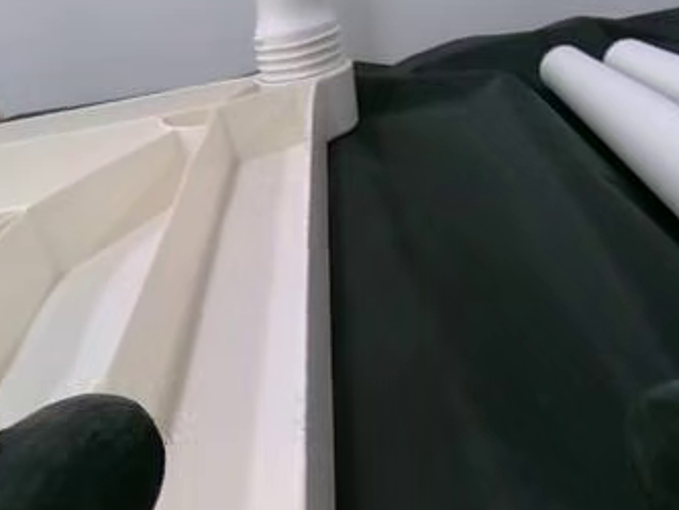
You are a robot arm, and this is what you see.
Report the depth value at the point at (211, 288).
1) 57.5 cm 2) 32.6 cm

2) 32.6 cm

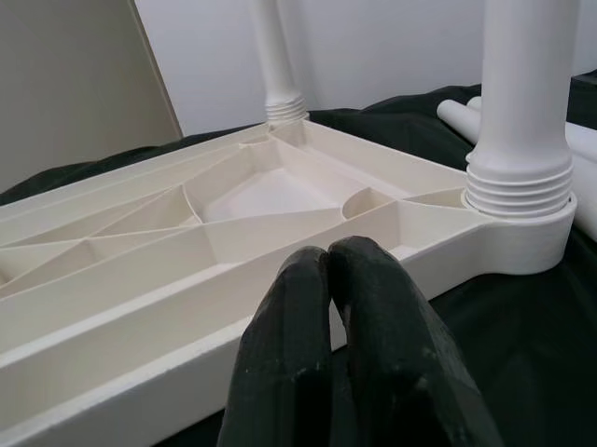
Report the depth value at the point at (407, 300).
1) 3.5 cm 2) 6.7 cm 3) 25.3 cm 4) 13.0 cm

2) 6.7 cm

